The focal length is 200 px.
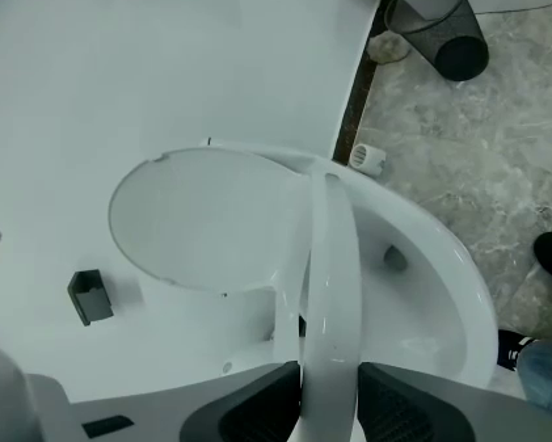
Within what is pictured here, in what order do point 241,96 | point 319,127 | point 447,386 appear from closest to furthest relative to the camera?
point 447,386 < point 241,96 < point 319,127

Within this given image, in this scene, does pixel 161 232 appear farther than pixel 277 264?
No

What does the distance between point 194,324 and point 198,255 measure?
61.0 centimetres

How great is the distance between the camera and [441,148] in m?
0.48

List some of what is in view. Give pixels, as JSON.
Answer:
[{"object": "bowl", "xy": [446, 297]}, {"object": "seat ring", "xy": [335, 283]}]

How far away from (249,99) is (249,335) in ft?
3.69

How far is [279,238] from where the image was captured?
49.8 cm

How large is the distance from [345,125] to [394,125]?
21.2 cm

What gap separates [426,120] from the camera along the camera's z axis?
1.721ft

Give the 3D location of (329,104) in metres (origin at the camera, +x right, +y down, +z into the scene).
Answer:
(0.190, -0.477, 0.751)

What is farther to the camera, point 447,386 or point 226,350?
point 226,350

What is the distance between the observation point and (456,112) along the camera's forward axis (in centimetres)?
42.6

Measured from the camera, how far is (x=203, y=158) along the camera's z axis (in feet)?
1.36

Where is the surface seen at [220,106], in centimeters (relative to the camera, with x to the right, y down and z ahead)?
(-19.0, -37.3, 64.7)

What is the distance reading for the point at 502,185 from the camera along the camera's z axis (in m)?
0.30

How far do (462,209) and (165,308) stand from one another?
116.8 cm

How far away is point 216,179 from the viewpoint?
43.5cm

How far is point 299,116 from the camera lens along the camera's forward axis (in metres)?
0.73
